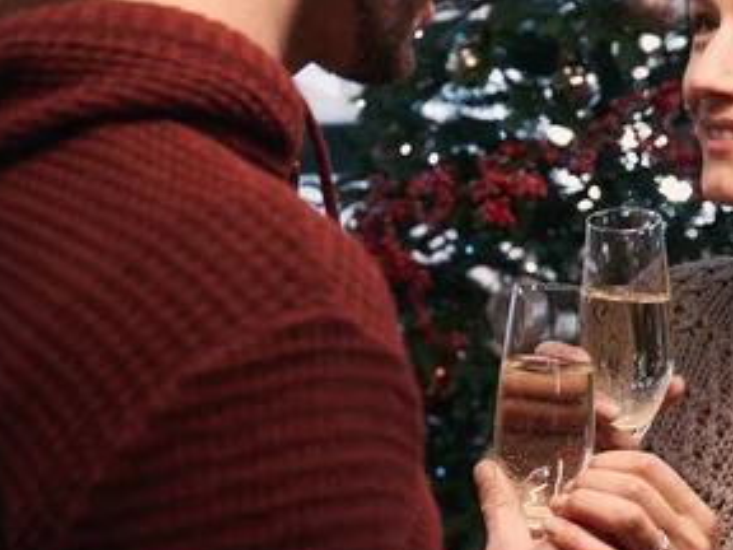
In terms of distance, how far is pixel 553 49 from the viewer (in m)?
2.90

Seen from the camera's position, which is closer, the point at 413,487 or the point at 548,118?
the point at 413,487

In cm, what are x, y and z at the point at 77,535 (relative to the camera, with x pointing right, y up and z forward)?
(-13, -11, 64)

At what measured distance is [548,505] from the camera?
3.90 ft

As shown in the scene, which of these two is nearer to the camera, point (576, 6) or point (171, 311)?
point (171, 311)

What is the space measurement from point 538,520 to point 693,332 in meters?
0.47

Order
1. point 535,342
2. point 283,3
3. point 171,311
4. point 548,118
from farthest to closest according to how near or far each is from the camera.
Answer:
point 548,118 → point 535,342 → point 283,3 → point 171,311

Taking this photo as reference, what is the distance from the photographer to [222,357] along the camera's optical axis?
2.11 feet

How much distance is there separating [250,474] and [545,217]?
2.26 meters

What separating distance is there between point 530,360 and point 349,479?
0.54 m

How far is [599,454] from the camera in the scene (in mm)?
1202

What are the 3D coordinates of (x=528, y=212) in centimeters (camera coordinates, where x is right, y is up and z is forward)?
(32, 12, 279)

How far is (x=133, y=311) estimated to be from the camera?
659 millimetres

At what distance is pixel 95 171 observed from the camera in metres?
0.69

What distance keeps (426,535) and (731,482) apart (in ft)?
2.21

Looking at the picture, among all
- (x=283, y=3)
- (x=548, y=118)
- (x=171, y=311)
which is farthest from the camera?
(x=548, y=118)

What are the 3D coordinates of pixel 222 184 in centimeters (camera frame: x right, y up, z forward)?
(-7, 4, 69)

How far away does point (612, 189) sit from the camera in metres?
2.83

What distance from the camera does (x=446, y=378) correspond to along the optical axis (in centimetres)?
284

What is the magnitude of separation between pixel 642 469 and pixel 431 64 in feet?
6.10

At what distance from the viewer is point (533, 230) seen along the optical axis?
286 cm

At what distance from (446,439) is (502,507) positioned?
174 cm

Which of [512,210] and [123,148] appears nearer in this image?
[123,148]
